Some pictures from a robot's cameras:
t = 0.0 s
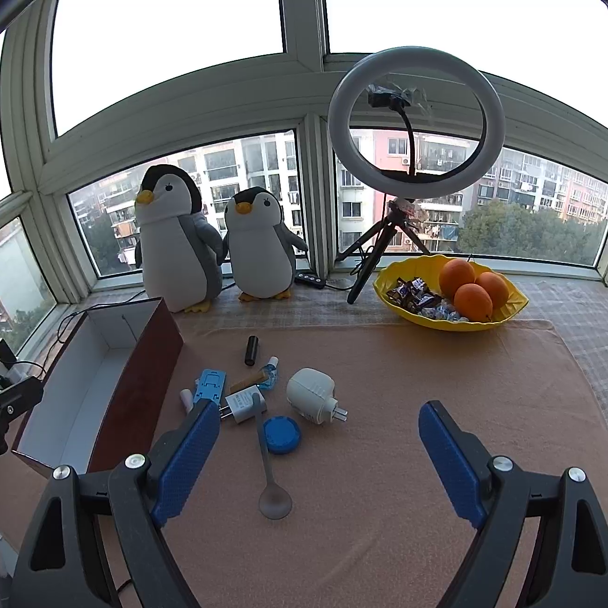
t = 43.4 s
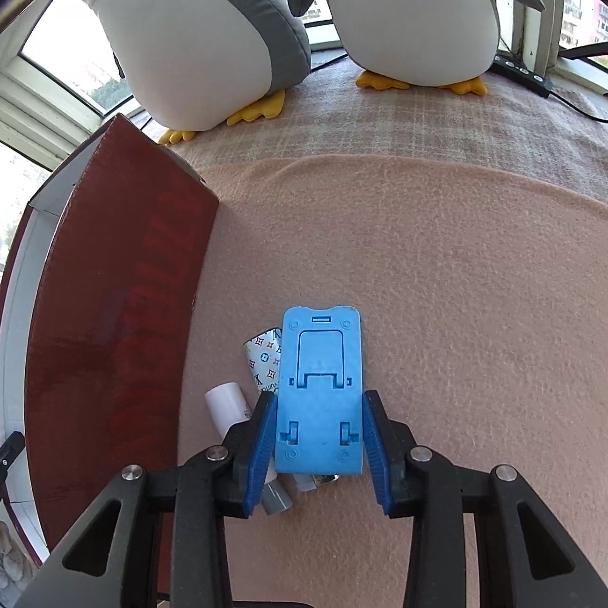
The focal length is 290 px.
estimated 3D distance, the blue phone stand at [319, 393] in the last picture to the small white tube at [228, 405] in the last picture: 1.9 inches
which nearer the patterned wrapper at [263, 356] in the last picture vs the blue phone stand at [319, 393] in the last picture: the blue phone stand
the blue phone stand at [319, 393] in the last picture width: 1.4 inches
